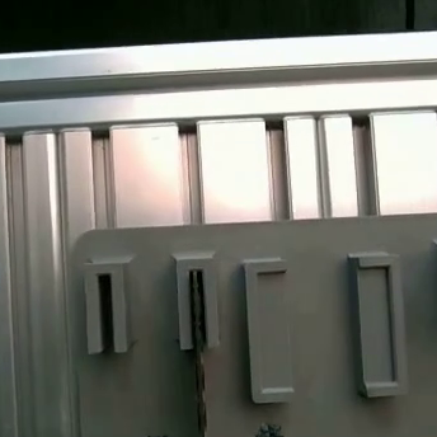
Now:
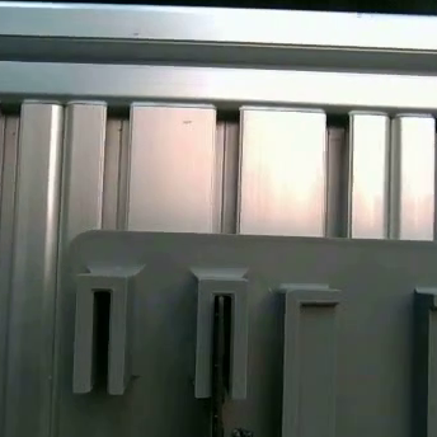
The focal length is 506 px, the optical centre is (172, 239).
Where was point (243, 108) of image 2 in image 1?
[198, 123]
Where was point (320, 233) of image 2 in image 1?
[269, 216]
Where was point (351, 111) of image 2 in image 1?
[284, 117]
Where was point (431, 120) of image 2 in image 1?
[348, 118]
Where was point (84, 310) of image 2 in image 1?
[88, 291]
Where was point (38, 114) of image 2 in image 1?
[37, 142]
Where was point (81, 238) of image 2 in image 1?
[83, 236]
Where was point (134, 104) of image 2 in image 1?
[112, 127]
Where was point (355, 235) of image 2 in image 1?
[296, 216]
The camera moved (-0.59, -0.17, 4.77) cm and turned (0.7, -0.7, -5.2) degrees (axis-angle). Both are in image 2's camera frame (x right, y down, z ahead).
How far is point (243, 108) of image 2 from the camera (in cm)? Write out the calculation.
In image 1: (198, 123)
Lens distortion: small
Corrected for the turn = (198, 123) rotated by (-0.7, 0.7, 5.2) degrees = (214, 132)
Disparity in x = 214 - 243 = -29 px
Pixels from centre = 214 - 172 = 42 px
Depth = (focal length · move right - pixels from centre · move ahead) / disparity = (506 · (-0.59) - 42 · 4.77) / (-29) = (-298.54 - 200.34) / (-29) = -498.88 / (-29) = 17.2 cm
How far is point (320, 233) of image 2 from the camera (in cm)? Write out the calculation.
In image 1: (269, 216)
Lens distortion: small
Corrected for the turn = (269, 216) rotated by (-0.7, 0.7, 5.2) degrees = (277, 231)
Disparity in x = 277 - 320 = -43 px
Pixels from centre = 277 - 172 = 105 px
Depth = (focal length · move right - pixels from centre · move ahead) / disparity = (506 · (-0.59) - 105 · 4.77) / (-43) = (-298.54 - 500.85) / (-43) = -799.39 / (-43) = 18.6 cm
